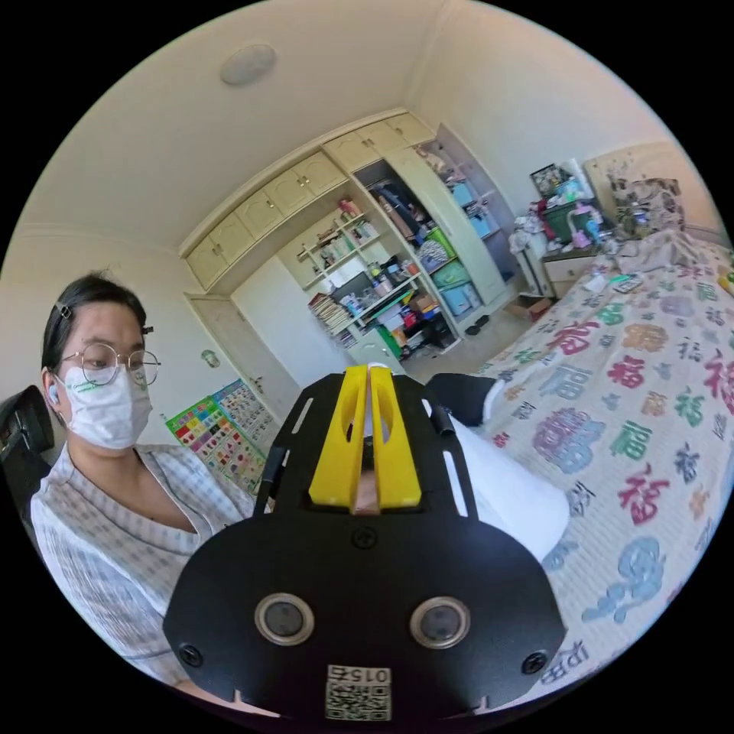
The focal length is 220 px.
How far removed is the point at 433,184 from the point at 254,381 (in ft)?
11.62

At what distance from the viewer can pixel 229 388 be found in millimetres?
2042

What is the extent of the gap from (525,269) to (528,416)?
2.26 meters

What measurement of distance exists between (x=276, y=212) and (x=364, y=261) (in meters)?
1.47

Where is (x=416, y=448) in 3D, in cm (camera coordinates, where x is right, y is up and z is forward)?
(1.7, -2.7, 7.3)

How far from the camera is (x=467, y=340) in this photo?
265.7cm

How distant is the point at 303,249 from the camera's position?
2.99m

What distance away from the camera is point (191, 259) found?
2.36 meters

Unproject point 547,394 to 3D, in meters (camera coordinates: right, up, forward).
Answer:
(0.619, -0.077, 0.587)

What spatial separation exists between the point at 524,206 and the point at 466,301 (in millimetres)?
1602

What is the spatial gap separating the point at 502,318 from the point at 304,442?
3.05m

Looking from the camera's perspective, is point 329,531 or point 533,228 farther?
point 533,228

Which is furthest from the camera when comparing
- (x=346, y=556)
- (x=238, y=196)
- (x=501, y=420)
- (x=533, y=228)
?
(x=238, y=196)

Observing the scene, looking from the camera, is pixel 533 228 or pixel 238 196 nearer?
pixel 533 228

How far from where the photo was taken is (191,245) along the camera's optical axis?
2242mm

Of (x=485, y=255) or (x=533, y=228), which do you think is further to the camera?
(x=485, y=255)

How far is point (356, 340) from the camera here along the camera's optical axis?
2.85 metres

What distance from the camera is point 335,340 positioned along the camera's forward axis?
9.812ft

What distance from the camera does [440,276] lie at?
2688 millimetres

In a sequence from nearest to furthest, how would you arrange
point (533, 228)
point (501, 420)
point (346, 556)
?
point (346, 556) → point (501, 420) → point (533, 228)

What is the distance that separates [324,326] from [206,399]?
1.77 metres

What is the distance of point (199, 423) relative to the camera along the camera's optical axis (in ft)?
4.68

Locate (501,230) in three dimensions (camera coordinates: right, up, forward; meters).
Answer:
(1.986, 2.121, 2.445)
